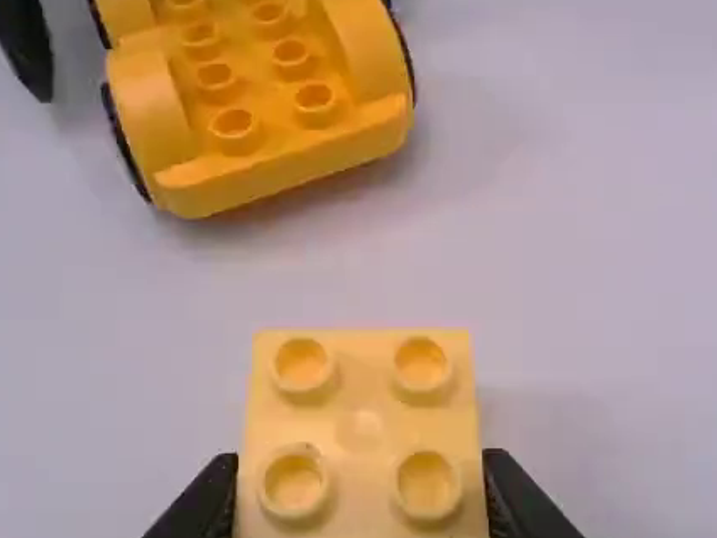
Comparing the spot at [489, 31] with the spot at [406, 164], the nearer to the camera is the spot at [406, 164].
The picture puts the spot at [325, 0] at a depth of 0.136 metres.
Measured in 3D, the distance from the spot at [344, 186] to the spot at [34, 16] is 0.084 metres.
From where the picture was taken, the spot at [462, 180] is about 0.144 metres away.
